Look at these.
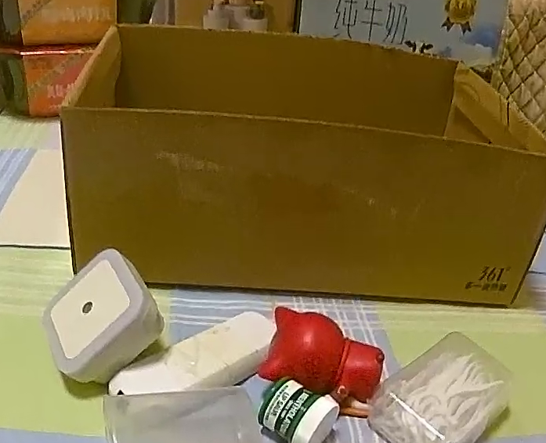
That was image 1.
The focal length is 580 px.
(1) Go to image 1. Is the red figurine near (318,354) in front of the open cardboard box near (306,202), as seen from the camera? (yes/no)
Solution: yes
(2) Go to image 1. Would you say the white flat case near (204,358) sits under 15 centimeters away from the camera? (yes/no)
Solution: no
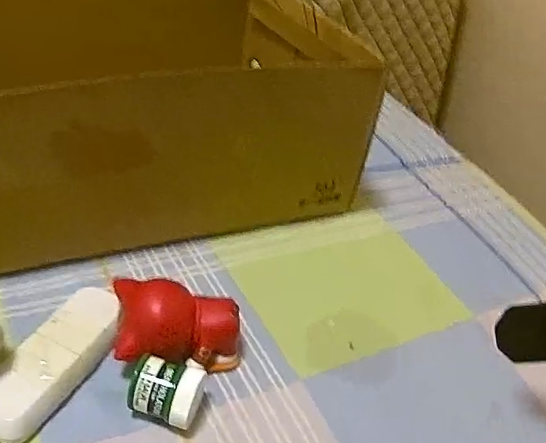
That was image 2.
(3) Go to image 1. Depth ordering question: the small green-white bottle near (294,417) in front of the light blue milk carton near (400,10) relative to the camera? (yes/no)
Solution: yes
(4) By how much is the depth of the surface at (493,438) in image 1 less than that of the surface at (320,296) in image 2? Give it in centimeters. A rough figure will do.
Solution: 6 centimeters
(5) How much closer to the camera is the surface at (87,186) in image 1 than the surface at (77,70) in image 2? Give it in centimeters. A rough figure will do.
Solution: 15 centimeters
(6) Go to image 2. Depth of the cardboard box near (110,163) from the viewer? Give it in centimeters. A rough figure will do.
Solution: 32 centimeters
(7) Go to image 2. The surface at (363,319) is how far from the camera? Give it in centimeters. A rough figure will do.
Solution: 37 centimeters
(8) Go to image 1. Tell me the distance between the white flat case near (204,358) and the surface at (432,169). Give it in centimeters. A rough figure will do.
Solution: 18 centimeters
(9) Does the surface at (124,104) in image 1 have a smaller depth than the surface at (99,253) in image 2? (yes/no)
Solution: no
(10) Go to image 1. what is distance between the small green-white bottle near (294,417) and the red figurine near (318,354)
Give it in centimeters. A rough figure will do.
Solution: 4 centimeters
